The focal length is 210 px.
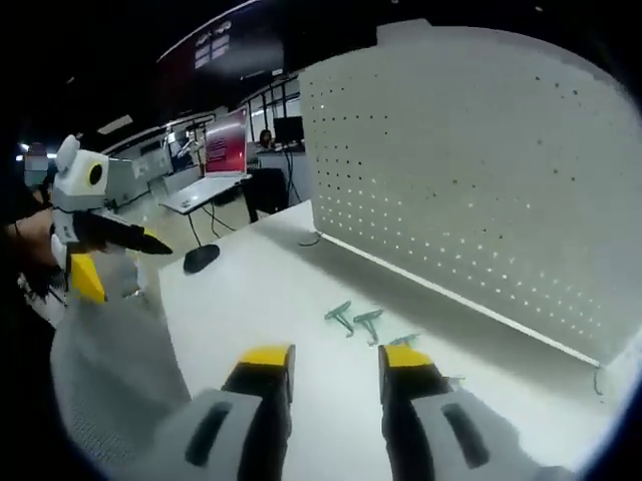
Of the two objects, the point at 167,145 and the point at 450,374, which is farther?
the point at 167,145

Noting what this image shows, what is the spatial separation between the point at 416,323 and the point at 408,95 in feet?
1.01

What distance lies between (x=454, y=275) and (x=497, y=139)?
0.660 ft

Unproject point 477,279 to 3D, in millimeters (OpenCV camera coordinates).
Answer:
(208, 47, 252)

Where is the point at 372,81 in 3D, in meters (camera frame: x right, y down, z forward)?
(0.056, -0.236, 0.233)

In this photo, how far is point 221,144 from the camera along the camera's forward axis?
66.1 centimetres

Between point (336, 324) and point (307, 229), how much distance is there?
0.971 feet

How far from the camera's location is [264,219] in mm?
605

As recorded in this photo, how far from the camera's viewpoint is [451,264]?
0.28 m

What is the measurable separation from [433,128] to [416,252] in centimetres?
18.7

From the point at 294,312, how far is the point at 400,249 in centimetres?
19.8

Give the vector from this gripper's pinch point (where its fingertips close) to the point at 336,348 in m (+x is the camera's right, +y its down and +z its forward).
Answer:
(-0.007, 0.074, 0.120)

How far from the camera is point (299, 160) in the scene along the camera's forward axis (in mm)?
2284

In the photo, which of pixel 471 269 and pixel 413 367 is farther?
pixel 471 269

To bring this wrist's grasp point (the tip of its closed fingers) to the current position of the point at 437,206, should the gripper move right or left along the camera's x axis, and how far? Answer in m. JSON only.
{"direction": "right", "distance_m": 0.130}

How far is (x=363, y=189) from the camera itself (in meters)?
0.34

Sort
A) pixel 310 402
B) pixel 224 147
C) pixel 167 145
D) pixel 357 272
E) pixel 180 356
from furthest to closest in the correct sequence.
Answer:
pixel 167 145 > pixel 224 147 > pixel 357 272 > pixel 180 356 > pixel 310 402

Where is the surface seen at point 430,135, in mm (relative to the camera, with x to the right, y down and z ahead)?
(122, -139, 221)

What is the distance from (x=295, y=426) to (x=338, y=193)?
371 mm

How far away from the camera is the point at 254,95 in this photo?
4787 millimetres

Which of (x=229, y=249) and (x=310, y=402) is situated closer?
(x=310, y=402)

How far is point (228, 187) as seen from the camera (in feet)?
1.90

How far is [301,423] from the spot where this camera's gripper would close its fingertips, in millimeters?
141

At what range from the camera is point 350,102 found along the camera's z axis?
27.7 cm

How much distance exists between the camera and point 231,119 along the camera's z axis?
59.4cm

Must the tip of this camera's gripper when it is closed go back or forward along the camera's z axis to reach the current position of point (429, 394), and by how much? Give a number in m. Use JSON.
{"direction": "back", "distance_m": 0.078}

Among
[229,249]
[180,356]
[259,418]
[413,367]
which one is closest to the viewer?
[259,418]
